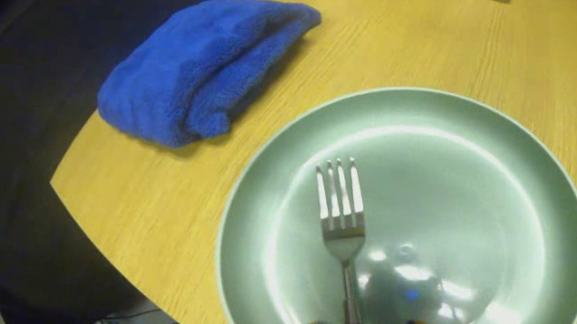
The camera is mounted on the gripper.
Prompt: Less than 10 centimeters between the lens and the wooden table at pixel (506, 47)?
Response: no

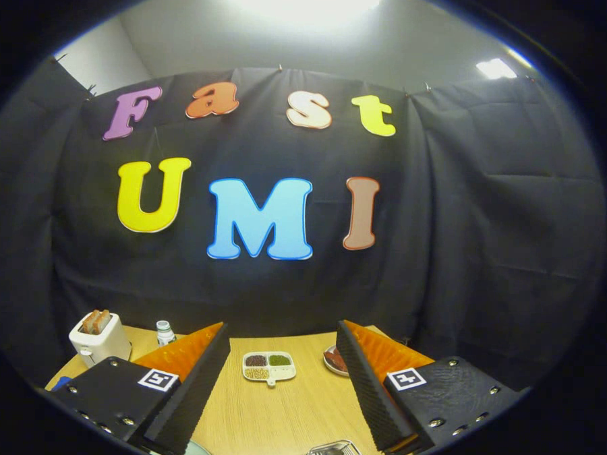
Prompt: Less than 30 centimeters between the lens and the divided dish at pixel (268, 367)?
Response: no

